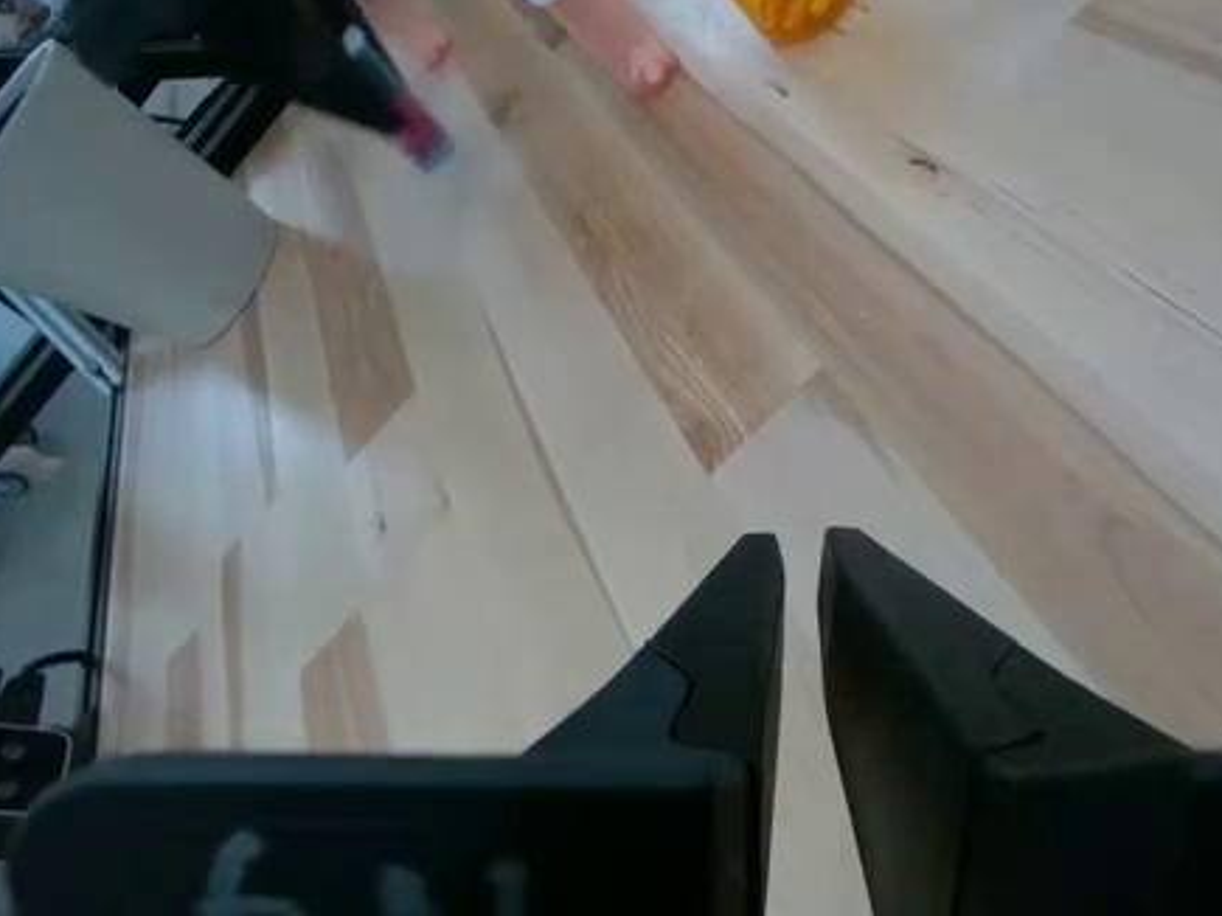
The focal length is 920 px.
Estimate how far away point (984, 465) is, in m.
0.202
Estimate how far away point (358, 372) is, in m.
0.405
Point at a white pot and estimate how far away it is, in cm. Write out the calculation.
Position in the image: (94, 217)
Edges: (53, 299), (167, 132)
Apparent size = √((167 - 53)² + (299 - 132)²) = 202 px
Actual size ≈ 10.5 cm
Depth = focal length × actual size / apparent size = 920 × 10.5 / 202 = 47.8 cm
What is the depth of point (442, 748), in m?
0.270
